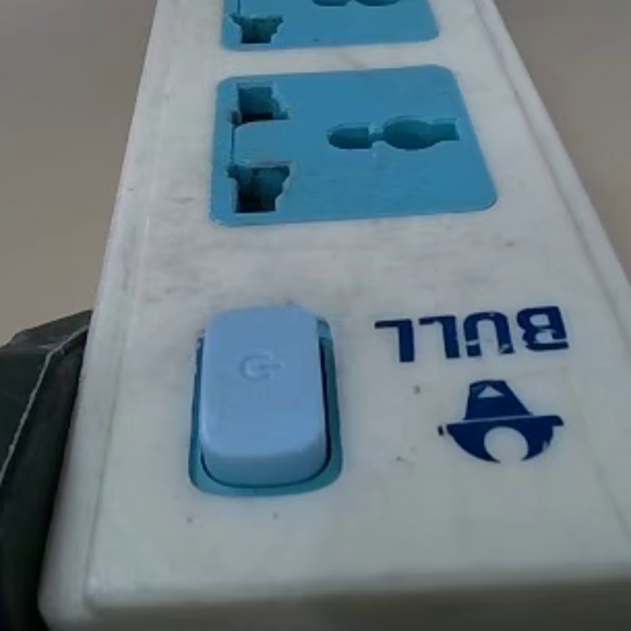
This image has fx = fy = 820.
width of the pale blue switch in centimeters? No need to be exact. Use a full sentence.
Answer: From the image, the width of the pale blue switch is estimated at 1 centimetre.
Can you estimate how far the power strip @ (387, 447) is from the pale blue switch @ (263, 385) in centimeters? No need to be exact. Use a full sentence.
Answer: The distance of the pale blue switch @ (263, 385) from the power strip @ (387, 447) is about 1 centimetre.
